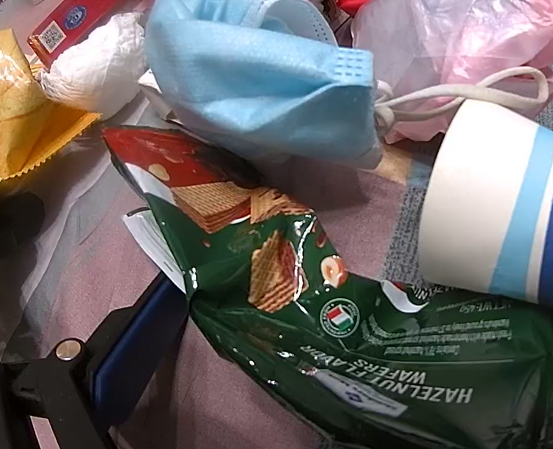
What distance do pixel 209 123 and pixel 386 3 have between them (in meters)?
0.08

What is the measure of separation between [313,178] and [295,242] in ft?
0.14

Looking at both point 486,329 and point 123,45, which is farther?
point 123,45

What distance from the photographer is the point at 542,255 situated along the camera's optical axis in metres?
0.06

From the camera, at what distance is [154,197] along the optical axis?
0.274 ft

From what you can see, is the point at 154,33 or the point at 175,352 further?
the point at 175,352

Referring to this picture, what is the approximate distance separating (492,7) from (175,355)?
0.478 ft

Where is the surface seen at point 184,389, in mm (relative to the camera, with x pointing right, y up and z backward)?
(-30, -51, -106)

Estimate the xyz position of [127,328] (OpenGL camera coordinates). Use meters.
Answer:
(-0.037, -0.027, -0.086)

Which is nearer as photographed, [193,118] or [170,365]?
[193,118]

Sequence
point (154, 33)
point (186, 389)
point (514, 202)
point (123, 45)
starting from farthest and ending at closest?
1. point (123, 45)
2. point (186, 389)
3. point (154, 33)
4. point (514, 202)

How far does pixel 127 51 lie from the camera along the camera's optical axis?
14.5cm

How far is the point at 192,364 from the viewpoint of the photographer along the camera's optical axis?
110 millimetres

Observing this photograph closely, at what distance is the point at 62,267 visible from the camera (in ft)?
0.43

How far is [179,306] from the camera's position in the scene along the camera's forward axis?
109 millimetres

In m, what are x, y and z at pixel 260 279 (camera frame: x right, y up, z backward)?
(-0.004, -0.013, -0.091)

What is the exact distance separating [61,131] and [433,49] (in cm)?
15.1

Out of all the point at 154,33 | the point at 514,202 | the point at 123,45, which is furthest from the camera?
the point at 123,45

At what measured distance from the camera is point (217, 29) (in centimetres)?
7.8

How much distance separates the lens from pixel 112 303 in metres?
0.12

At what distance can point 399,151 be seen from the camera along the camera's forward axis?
13.2 cm

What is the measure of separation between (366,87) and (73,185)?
13.5 centimetres
